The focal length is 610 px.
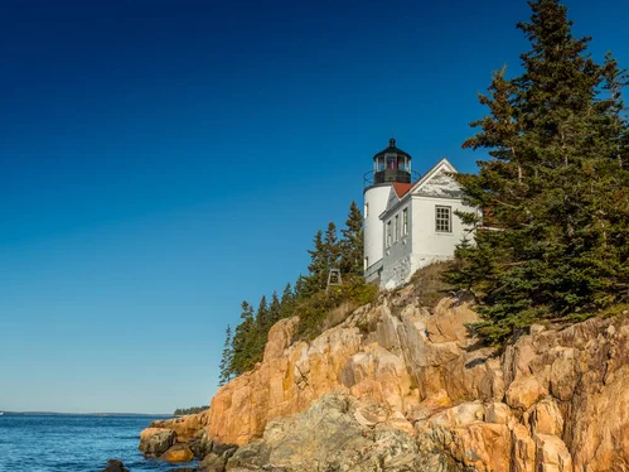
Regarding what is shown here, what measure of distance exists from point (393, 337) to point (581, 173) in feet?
31.4

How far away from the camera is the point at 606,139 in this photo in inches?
961

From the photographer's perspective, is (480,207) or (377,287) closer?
(480,207)

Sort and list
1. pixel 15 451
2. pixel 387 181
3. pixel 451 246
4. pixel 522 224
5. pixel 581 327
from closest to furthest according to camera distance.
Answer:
pixel 581 327
pixel 522 224
pixel 451 246
pixel 387 181
pixel 15 451

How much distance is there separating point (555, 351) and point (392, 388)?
25.2 ft

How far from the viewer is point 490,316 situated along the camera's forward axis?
1923 cm

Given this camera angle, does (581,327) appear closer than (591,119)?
Yes

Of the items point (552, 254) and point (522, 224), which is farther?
point (522, 224)

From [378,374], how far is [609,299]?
9.74 metres

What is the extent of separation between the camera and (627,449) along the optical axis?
502 inches

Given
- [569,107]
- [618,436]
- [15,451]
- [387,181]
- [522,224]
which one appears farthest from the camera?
[15,451]

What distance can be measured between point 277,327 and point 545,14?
22.8 m

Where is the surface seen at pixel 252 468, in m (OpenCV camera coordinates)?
(-1.99, 7.50, 19.63)

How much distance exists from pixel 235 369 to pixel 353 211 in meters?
20.3

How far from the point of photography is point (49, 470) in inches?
1354

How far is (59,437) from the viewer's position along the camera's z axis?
2782 inches

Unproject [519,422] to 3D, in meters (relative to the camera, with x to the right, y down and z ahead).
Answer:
(5.38, 4.87, 15.73)

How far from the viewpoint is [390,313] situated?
25297 millimetres

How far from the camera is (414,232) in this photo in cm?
3122

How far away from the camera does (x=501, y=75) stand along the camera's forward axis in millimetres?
23928

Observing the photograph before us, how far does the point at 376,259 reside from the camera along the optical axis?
37.4 meters

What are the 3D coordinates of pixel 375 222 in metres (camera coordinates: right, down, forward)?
(3.77, -0.82, 37.53)

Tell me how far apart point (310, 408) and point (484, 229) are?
9104 mm
